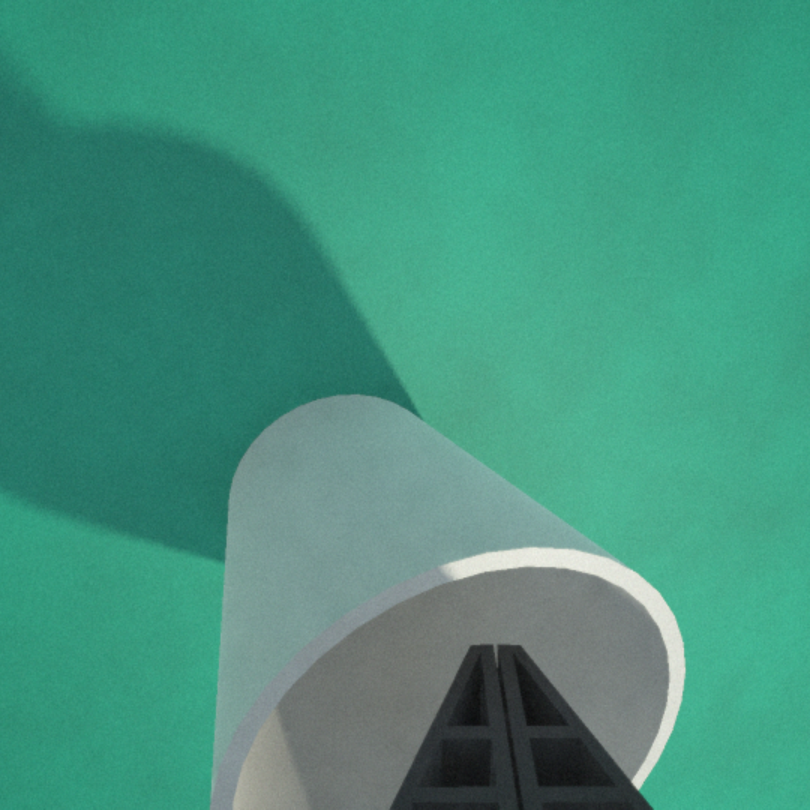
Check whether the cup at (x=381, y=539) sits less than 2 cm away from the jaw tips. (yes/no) no
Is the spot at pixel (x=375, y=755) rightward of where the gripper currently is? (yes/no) no
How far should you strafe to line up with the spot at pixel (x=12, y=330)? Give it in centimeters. 9.2 cm left
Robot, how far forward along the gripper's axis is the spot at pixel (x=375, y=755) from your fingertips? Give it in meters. 0.014 m
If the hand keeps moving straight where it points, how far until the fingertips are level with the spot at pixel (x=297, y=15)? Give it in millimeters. 53 mm
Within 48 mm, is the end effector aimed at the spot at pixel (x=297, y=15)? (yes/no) no
